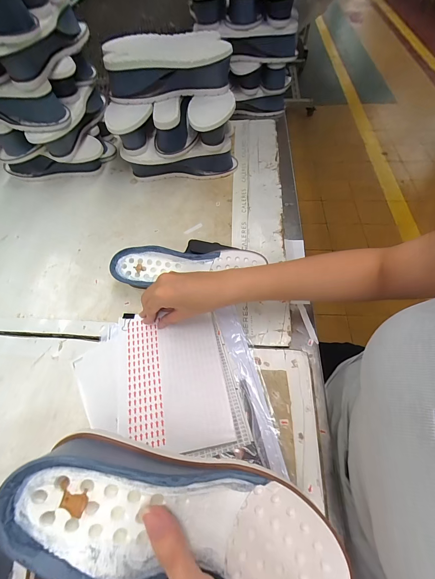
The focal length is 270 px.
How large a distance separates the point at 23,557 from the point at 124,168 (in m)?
0.687

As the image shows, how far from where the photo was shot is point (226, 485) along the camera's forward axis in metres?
0.206

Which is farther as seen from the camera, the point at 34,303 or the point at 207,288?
the point at 34,303

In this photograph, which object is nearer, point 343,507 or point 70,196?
point 343,507

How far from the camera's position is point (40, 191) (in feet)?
2.028

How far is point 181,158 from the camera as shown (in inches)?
22.85

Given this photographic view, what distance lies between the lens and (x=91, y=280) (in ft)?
1.627

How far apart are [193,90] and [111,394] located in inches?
22.76

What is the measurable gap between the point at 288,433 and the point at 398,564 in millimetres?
166

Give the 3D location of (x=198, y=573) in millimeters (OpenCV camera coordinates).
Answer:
(-12, 183, 175)

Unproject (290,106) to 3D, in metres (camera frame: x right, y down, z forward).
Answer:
(0.576, -1.448, 2.148)

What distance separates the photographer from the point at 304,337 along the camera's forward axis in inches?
17.34

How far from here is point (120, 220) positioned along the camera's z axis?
1.852 ft

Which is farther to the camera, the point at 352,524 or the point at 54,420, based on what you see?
the point at 54,420

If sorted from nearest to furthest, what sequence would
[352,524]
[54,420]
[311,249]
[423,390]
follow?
[423,390]
[352,524]
[54,420]
[311,249]

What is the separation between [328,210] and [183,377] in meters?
1.557

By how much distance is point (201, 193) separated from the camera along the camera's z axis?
1.972ft

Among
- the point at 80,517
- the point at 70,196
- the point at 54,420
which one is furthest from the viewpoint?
the point at 70,196

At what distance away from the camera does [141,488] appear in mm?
177

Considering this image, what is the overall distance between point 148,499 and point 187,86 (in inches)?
25.36

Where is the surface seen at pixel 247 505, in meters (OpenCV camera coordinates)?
(0.024, 0.169, 0.212)

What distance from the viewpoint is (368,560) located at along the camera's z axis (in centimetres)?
29.2

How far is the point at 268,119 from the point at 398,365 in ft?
2.518
